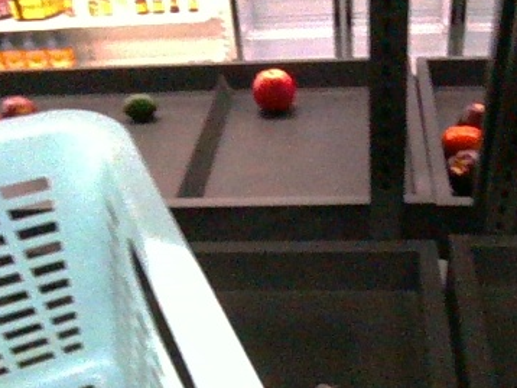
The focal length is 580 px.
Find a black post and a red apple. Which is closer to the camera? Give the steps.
Black post: at (384, 59), depth ≈ 69.1 cm
Red apple: at (272, 85), depth ≈ 127.9 cm
Depths: 69.1 < 127.9
Answer: black post
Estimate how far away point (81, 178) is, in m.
0.327
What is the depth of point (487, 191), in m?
0.767
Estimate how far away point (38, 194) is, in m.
0.326
